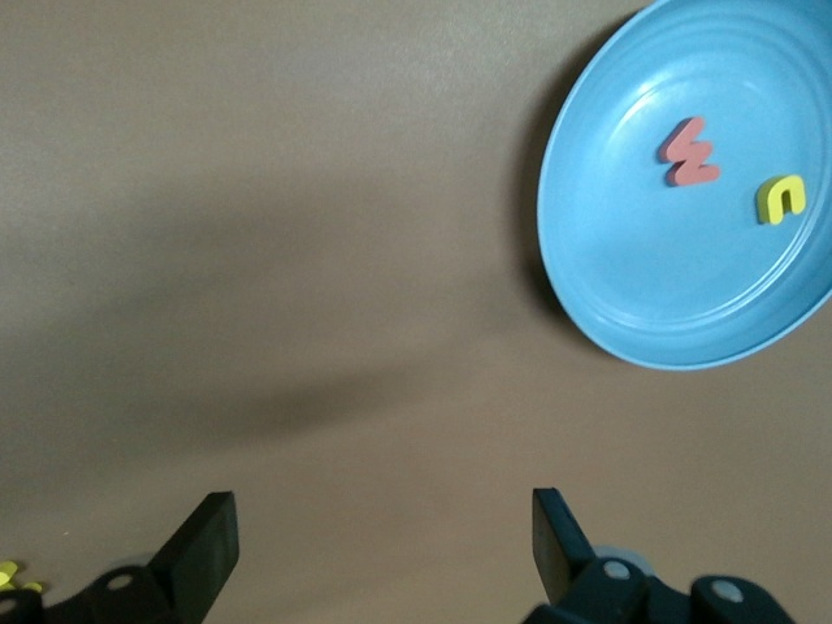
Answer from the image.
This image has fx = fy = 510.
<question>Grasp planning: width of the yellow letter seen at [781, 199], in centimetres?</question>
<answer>About 2.7 centimetres, judging by the image.</answer>
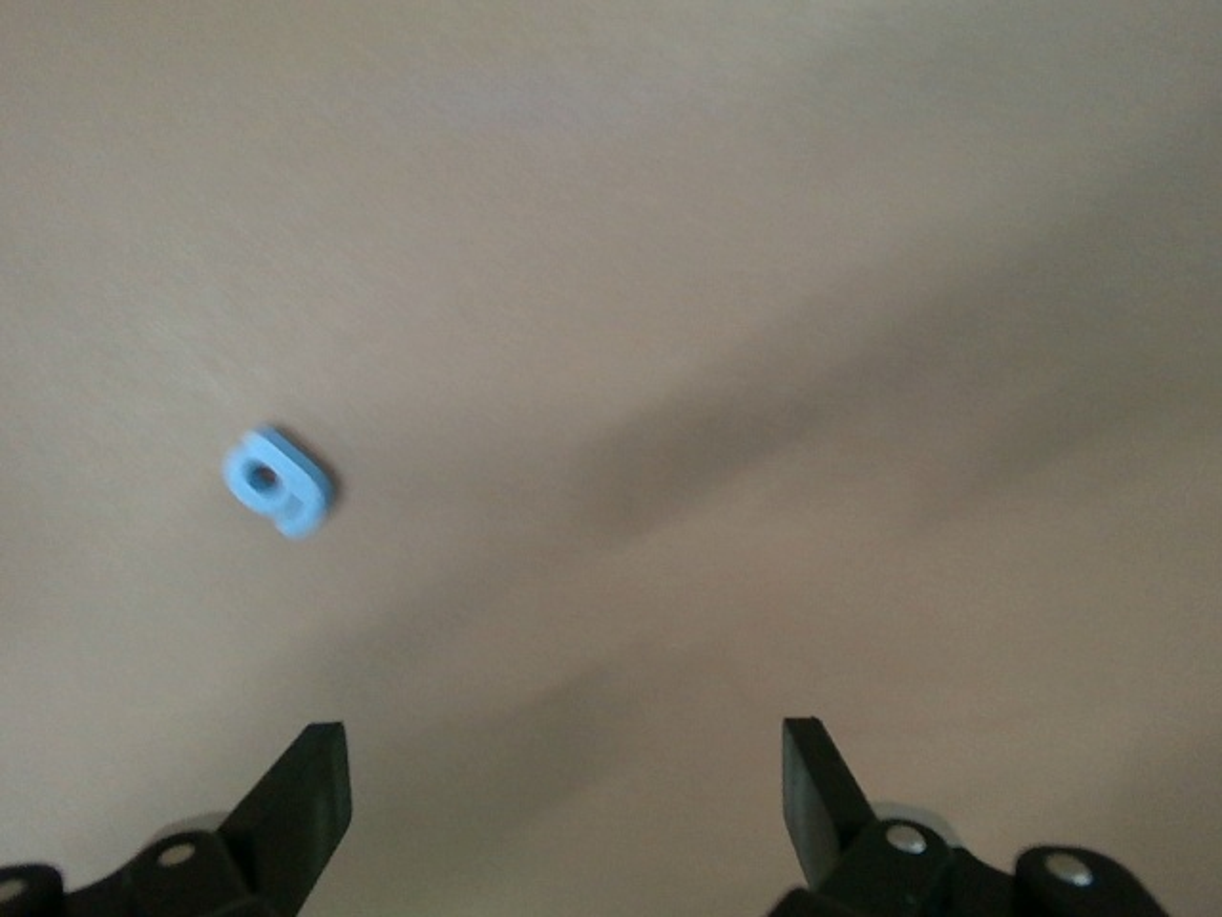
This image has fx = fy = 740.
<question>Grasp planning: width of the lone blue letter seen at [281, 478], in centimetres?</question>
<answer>About 3.6 centimetres, judging by the image.</answer>
